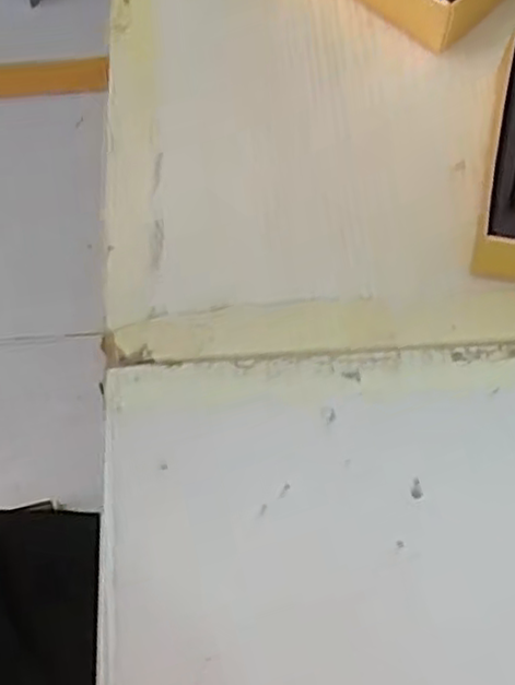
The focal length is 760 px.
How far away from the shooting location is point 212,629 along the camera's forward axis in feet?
0.909

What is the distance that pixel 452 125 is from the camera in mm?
359

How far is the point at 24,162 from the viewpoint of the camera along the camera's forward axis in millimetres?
1380

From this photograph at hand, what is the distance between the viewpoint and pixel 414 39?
1.252 ft

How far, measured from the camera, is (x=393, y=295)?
32.9 cm

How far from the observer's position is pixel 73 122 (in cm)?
135.2

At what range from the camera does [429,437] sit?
0.989 ft

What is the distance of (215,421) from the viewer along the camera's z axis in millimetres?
307

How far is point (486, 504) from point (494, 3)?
0.254 meters

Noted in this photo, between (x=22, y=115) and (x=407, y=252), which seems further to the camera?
(x=22, y=115)

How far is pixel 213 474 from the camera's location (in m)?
0.299

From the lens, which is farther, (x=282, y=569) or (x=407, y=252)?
(x=407, y=252)

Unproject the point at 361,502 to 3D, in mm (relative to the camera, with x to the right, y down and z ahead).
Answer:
(40, 62, 293)

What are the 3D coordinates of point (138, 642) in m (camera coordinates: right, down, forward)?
(-0.044, 0.110, 0.276)

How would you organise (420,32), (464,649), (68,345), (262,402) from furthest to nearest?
(68,345) > (420,32) > (262,402) > (464,649)

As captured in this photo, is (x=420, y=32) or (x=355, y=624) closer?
(x=355, y=624)

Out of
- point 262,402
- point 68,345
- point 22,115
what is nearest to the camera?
point 262,402

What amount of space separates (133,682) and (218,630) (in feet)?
0.114

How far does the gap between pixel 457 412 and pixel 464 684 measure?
0.330 ft

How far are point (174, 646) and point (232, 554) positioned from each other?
0.039 metres

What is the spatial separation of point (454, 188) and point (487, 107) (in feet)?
0.142

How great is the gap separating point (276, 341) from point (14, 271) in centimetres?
111.4

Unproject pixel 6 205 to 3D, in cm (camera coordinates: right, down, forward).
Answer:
(-45.6, -24.7, 138.0)
